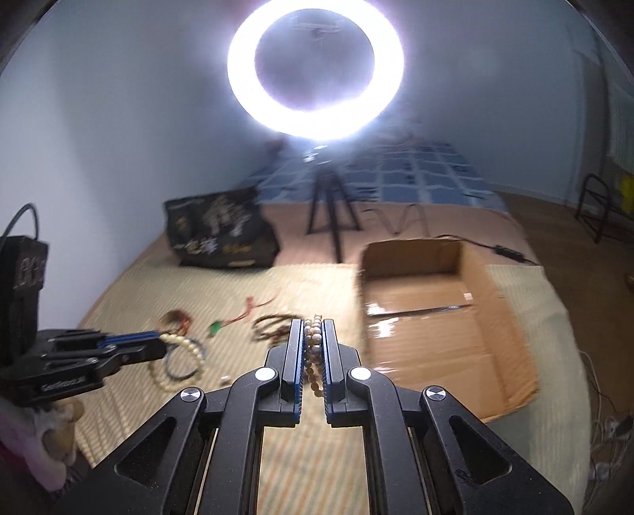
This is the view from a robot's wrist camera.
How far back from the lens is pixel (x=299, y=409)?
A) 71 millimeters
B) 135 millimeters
A)
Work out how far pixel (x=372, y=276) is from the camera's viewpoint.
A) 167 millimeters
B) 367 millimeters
B)
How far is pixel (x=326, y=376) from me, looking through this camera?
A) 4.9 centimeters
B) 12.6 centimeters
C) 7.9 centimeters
C)
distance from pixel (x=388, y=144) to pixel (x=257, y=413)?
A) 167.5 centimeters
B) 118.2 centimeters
B)
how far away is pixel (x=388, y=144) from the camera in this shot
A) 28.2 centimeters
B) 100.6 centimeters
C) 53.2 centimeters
B)
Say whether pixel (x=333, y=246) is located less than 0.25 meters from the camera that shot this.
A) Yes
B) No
B)
